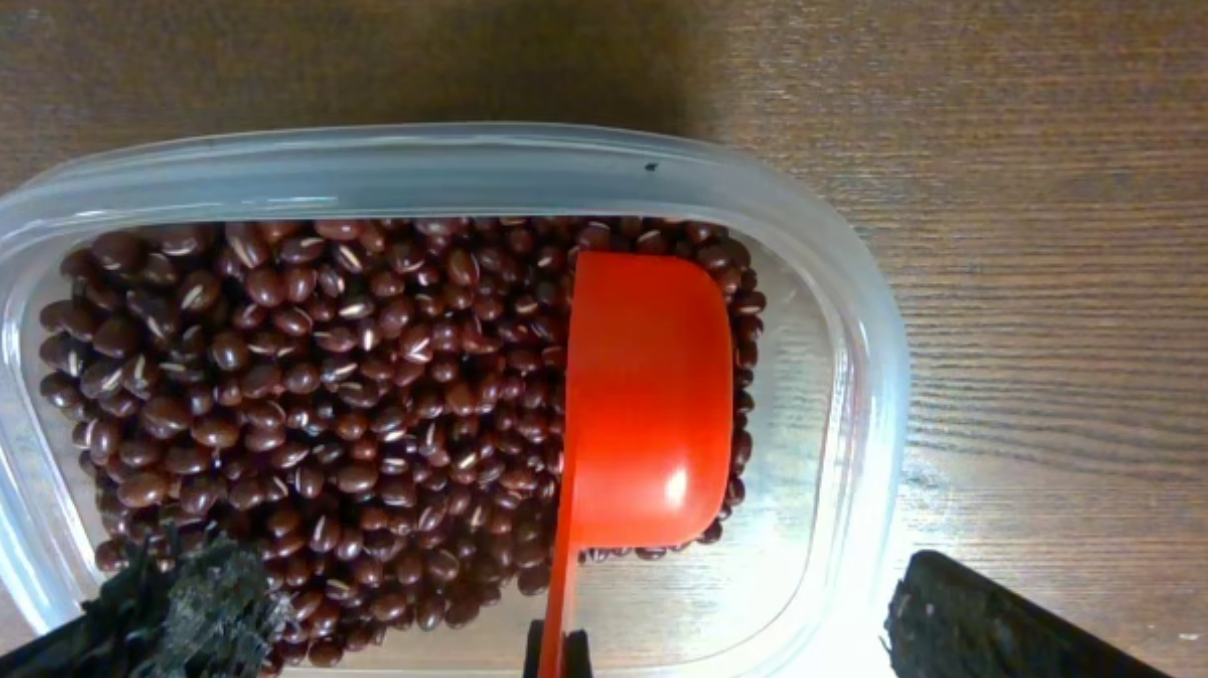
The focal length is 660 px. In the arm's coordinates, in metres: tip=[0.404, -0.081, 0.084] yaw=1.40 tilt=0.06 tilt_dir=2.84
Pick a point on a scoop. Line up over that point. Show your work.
Scoop: pixel (647, 383)
Where the gripper would land: (589, 493)
Offset right in the image ≈ 0.010 m
Offset up in the image ≈ 0.019 m
Image right, in the arm's axes = (cos(yaw), sin(yaw)) = (cos(1.40), sin(1.40)) = (0.170, 0.985)
Image up, in the arm's axes = (-sin(yaw), cos(yaw)) = (-0.985, 0.170)
Move = offset right × image right + offset up × image up = 0.010 × (0.170, 0.985) + 0.019 × (-0.985, 0.170) = (-0.017, 0.013) m
Goal = tip + move = (0.404, -0.081) + (-0.017, 0.013) = (0.387, -0.068) m
Length of the move = √((-0.017)² + 0.013²) = 0.021 m
Lined up to begin with (within 0.02 m)? 0.021 ≥ 0.02, so no
